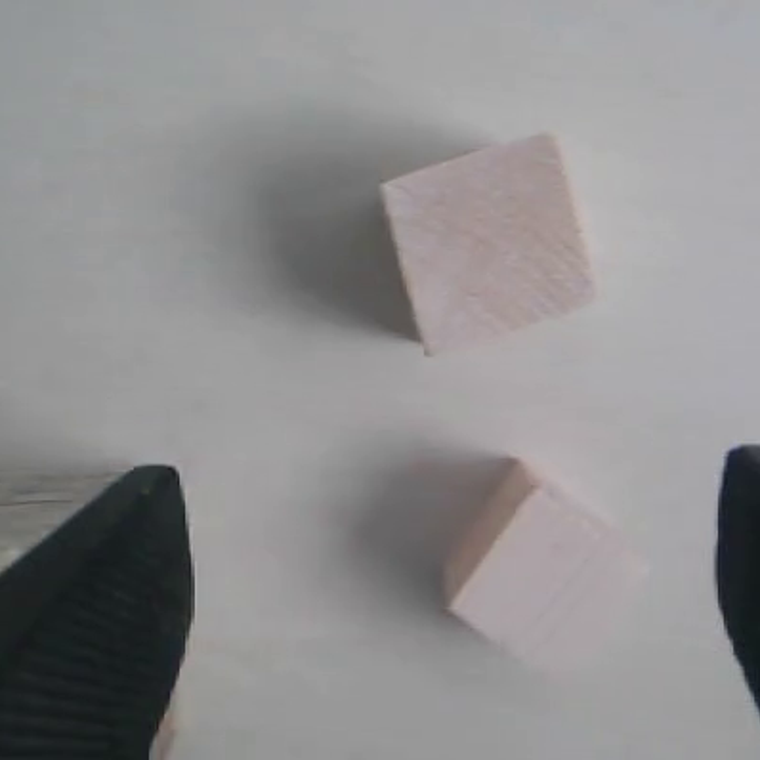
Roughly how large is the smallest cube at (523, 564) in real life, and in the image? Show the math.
Real size ≈ 4.9 cm
Endpoints: (471, 527), (614, 628)
Apparent size = √((614 − 471)² + (628 − 527)²) = 175 px
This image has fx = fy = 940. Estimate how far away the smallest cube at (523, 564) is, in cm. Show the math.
Depth = focal length × real size / apparent size = 940 × 4.9 / 175 = 26.3 cm
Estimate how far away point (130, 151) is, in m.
0.291
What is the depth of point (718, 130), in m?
0.300
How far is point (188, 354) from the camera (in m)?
0.290
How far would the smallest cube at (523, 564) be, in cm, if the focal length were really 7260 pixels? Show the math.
Depth = focal length × real size / apparent size = 7260 × 4.9 / 175 = 203.3 cm
